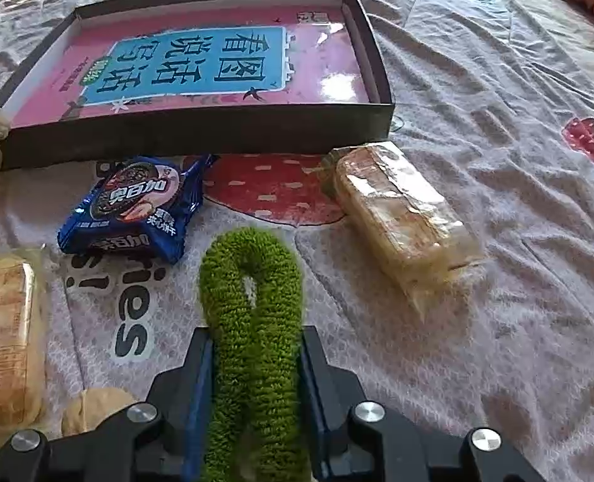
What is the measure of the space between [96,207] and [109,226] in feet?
0.067

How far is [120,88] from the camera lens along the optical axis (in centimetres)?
27.1

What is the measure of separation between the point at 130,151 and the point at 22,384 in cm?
16.0

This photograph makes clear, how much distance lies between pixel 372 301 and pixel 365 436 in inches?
3.72

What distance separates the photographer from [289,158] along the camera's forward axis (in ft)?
0.742

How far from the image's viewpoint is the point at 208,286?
0.116 m

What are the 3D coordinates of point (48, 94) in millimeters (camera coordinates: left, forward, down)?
(216, 272, -130)

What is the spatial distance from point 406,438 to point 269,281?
63 millimetres

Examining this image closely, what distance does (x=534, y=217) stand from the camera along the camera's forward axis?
0.642ft

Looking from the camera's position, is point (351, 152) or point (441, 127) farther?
point (441, 127)

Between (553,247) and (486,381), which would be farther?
(553,247)

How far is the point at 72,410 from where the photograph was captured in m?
0.109

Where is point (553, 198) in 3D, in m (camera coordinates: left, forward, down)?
(-0.162, 0.203, -0.026)

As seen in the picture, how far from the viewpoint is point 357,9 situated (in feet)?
0.997

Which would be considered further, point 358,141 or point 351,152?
point 358,141

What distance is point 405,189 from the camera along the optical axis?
0.172 metres

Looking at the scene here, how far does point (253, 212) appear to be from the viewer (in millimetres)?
200

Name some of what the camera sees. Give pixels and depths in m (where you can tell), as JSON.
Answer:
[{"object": "bed", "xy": [544, 240], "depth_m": 0.186}, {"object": "blue cookie packet", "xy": [137, 205], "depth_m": 0.175}, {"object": "fuzzy green ring", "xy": [252, 366]}, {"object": "shallow dark box", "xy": [211, 130], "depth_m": 0.217}]
